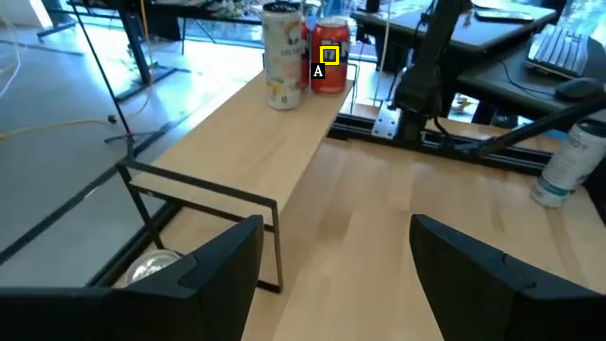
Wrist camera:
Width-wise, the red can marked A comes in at 63 mm.
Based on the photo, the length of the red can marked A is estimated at 123 mm.
